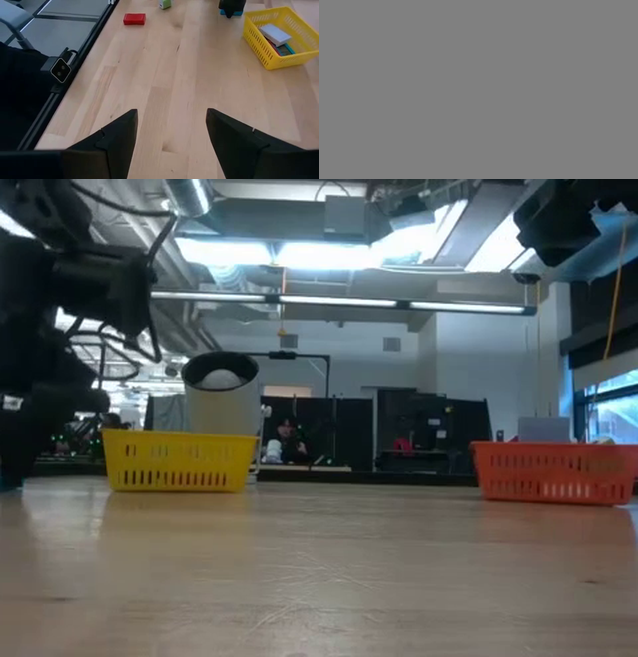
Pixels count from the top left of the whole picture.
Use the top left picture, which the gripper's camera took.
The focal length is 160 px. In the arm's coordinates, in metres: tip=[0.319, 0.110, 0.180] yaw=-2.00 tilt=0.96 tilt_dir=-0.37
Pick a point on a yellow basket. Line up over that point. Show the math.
Yellow basket: pixel (279, 37)
Where the gripper would land: (174, 165)
Gap right in the image ≈ 0.254 m
Gap up in the image ≈ 0.262 m
Image right, in the arm's axes = (cos(yaw), sin(yaw)) = (cos(-2.00), sin(-2.00)) = (-0.416, -0.909)
Image up, in the arm's axes = (-sin(yaw), cos(yaw)) = (0.909, -0.416)
Move = gap right · image right + gap up · image up = 0.254 · (-0.416, -0.909) + 0.262 · (0.909, -0.416) = (0.132, -0.340) m
Target = tip + move = (0.319, 0.110) + (0.132, -0.340) = (0.451, -0.230) m
Distance to move = √(0.132² + (-0.340)²) = 0.365 m
Lined up already (within 0.02 m)? 0.365 ≥ 0.02, so no
